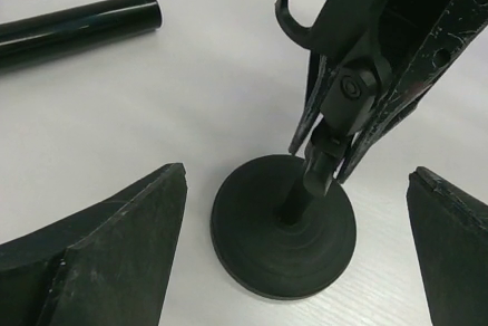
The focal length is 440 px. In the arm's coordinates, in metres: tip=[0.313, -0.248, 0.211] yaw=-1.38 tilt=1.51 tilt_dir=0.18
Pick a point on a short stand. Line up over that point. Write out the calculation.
Short stand: at (283, 241)
Going straight down, the gripper lands at: (236, 313)
Offset right in the image ≈ 0.030 m
Offset up in the image ≈ 0.048 m
Image right, in the arm's axes = (cos(yaw), sin(yaw)) = (cos(-1.38), sin(-1.38)) = (0.190, -0.982)
Image up, in the arm's axes = (-sin(yaw), cos(yaw)) = (0.982, 0.190)
Move = offset right × image right + offset up × image up = 0.030 × (0.190, -0.982) + 0.048 × (0.982, 0.190) = (0.053, -0.020) m
New position = tip + move = (0.313, -0.248) + (0.053, -0.020) = (0.366, -0.268) m
Length of the move = √(0.053² + (-0.020)²) = 0.057 m
Lined up to begin with (within 0.02 m)? 0.057 ≥ 0.02, so no
